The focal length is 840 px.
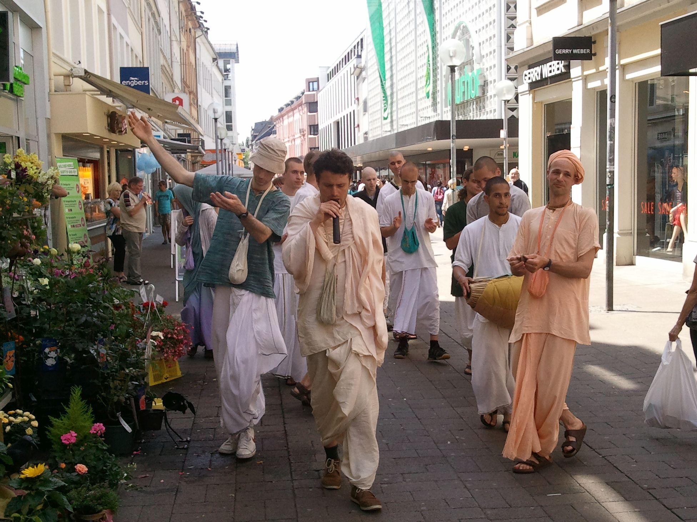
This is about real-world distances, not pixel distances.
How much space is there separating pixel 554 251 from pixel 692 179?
9.20 metres

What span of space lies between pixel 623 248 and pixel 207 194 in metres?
11.9

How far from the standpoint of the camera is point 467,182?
26.0ft

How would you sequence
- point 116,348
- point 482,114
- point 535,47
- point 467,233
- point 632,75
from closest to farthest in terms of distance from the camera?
point 116,348 < point 467,233 < point 632,75 < point 535,47 < point 482,114

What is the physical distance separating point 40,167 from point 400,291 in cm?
426

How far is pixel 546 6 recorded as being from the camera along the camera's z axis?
60.9ft

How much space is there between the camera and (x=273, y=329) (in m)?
5.33

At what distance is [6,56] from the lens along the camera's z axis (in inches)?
331

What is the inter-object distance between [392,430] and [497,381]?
0.82 meters

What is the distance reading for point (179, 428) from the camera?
6.04 m

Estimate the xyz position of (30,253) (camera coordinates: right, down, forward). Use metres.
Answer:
(-1.97, -0.05, 5.25)

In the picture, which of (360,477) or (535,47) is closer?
(360,477)

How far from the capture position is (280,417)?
6.37m

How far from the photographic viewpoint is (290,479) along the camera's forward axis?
4954 millimetres

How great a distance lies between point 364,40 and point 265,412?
222 ft

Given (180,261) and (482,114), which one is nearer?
(180,261)

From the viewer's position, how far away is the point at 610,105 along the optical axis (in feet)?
35.8

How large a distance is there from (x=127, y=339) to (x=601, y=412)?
3494 mm

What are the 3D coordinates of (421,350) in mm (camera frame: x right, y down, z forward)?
(771, 943, 8853)

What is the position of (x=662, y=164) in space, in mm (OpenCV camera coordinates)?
(5680, -1753, 15093)

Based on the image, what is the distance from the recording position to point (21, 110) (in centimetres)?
1381

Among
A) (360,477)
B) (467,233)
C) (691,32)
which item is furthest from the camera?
(691,32)

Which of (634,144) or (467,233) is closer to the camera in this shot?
(467,233)
